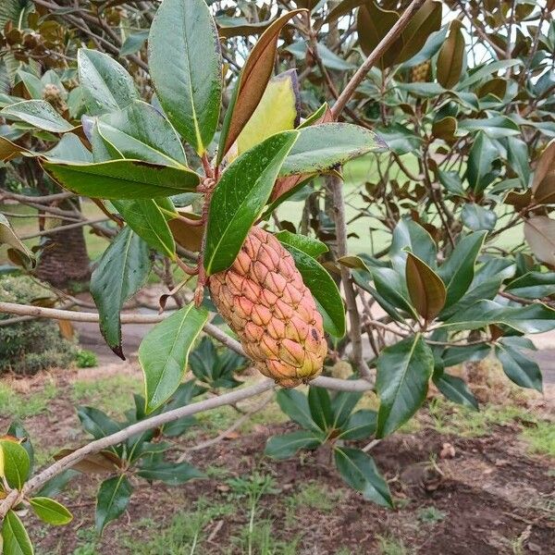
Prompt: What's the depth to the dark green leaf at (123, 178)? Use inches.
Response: 23.2 inches

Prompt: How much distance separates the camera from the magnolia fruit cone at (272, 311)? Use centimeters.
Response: 64.8 centimeters

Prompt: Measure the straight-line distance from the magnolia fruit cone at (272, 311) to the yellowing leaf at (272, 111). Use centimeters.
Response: 15.9 centimeters

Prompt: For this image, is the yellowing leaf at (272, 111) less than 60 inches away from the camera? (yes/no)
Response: yes

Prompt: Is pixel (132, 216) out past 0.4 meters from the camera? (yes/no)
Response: yes

